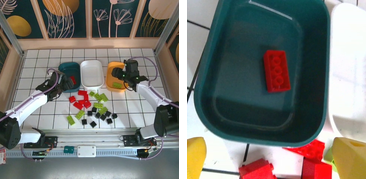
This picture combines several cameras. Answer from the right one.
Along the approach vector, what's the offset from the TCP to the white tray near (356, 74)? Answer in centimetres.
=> It's 23.4 centimetres.
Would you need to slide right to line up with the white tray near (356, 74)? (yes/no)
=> yes
